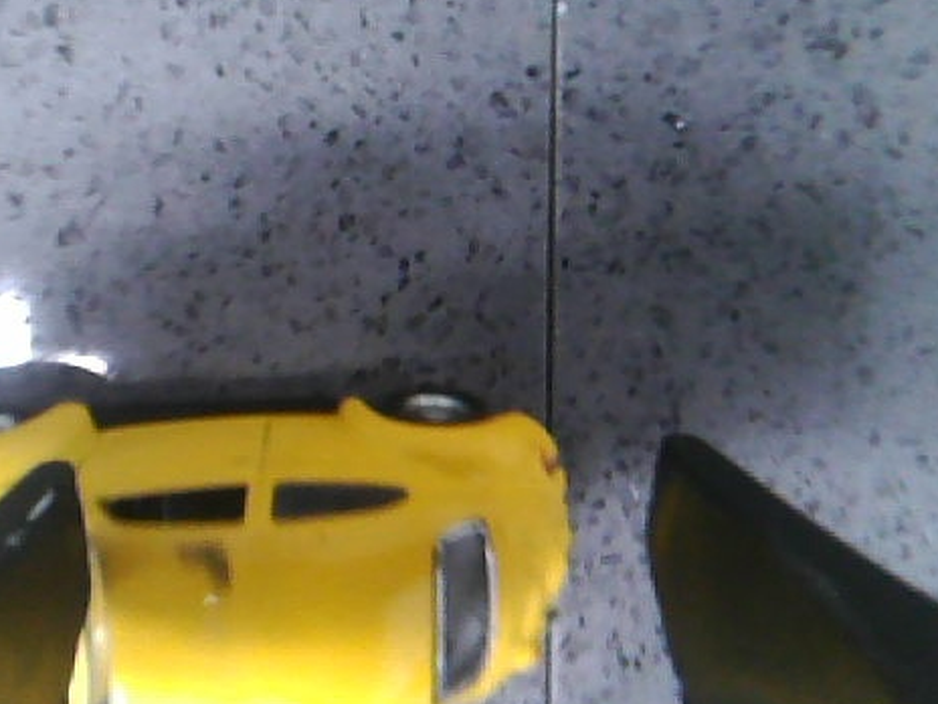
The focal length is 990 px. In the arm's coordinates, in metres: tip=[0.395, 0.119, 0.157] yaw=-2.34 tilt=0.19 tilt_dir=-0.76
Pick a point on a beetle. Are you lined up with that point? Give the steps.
Beetle: pixel (308, 591)
Spot straight below the gripper: (384, 482)
Gap right in the image ≈ -0.009 m
Gap up in the image ≈ -0.008 m
Image right, in the arm's axes = (cos(yaw), sin(yaw)) = (cos(-2.34), sin(-2.34)) = (-0.696, -0.718)
Image up, in the arm's axes = (-sin(yaw), cos(yaw)) = (0.718, -0.696)
Move = gap right × image right + gap up × image up = -0.009 × (-0.696, -0.718) + (-0.008) × (0.718, -0.696) = (0.001, 0.012) m
Goal = tip + move = (0.395, 0.119) + (0.001, 0.012) = (0.396, 0.131) m
Distance to move = √(0.001² + 0.012²) = 0.012 m
Lined up (within 0.02 m)? 0.012 < 0.02, so yes
